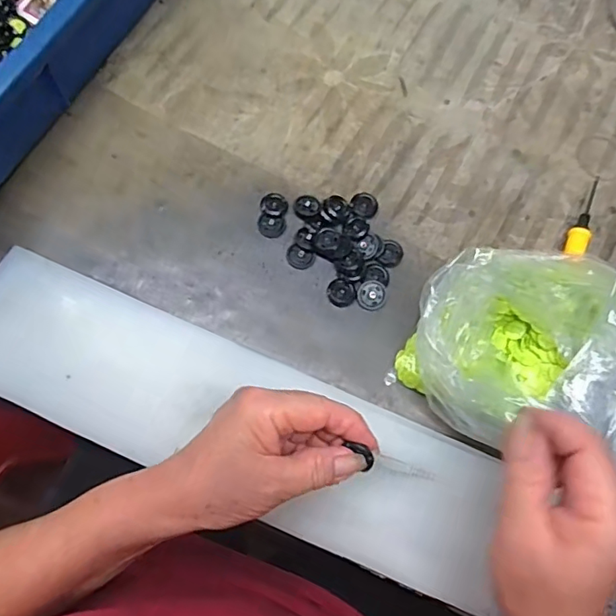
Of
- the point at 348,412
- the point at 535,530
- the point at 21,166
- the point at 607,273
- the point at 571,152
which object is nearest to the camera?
the point at 535,530

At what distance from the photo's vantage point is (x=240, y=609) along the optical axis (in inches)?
11.17

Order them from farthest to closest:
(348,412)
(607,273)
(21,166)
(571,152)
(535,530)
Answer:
(571,152) > (21,166) > (607,273) > (348,412) > (535,530)

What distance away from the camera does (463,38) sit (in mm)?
430

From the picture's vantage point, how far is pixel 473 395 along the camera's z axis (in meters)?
0.317

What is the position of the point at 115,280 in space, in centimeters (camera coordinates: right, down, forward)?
(-13.3, -1.9, 35.7)

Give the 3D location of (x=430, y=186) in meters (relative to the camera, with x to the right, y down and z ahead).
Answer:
(0.093, -0.092, 0.396)

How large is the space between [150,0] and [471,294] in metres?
0.334

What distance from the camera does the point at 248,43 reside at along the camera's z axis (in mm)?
416

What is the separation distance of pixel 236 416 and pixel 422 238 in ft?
0.662

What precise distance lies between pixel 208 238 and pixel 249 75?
0.458ft

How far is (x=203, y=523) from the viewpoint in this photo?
0.254 metres

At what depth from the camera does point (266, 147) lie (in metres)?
0.394

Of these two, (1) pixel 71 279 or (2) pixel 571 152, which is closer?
(1) pixel 71 279

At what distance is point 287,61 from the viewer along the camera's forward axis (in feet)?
1.357

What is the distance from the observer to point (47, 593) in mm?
248

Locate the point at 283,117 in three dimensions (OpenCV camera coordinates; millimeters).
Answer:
(-19, -147, 402)

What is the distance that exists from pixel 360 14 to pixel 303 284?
0.238 meters

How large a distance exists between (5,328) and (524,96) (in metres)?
0.421

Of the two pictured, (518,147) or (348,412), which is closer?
(348,412)

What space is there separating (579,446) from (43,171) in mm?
381

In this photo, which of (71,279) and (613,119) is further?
(613,119)

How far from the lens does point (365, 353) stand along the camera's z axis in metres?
0.358
